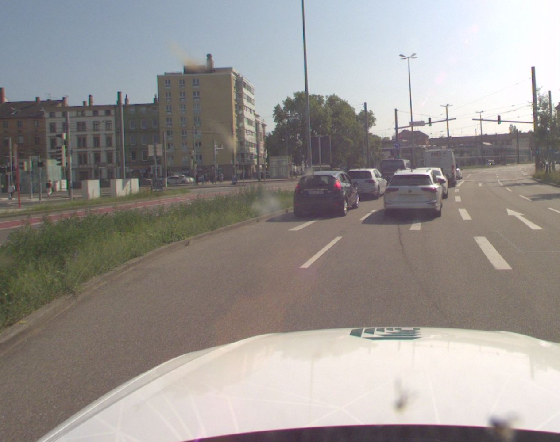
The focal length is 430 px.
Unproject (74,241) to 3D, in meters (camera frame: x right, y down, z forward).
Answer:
(-3.00, 0.25, 7.56)

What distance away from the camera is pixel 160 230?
9565mm

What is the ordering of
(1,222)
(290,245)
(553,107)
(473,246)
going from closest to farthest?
(473,246) → (290,245) → (1,222) → (553,107)

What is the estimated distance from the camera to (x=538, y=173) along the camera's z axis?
3316 centimetres

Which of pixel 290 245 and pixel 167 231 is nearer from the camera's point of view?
pixel 290 245

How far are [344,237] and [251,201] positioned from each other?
7.88 metres

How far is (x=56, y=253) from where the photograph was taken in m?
7.56

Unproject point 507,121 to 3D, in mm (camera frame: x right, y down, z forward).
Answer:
(22271, -9442, 37884)

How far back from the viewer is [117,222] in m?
9.92

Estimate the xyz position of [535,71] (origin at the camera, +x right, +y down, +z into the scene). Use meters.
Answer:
(24.58, -14.10, 36.12)

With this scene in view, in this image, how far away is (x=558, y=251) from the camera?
6.67 meters

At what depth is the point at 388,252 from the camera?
7509mm

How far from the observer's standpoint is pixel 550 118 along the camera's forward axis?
29.2 m

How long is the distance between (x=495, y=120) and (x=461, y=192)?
2189cm

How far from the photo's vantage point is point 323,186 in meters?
13.3

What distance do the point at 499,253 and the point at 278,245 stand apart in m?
4.20

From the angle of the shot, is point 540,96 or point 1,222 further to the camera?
point 540,96

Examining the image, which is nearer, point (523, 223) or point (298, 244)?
point (298, 244)

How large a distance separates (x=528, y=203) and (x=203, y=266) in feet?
42.9

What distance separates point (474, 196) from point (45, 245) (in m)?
16.9

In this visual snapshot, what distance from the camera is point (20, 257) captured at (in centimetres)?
666

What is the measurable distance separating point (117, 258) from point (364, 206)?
10.8 metres

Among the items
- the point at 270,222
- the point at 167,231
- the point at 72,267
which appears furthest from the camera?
the point at 270,222
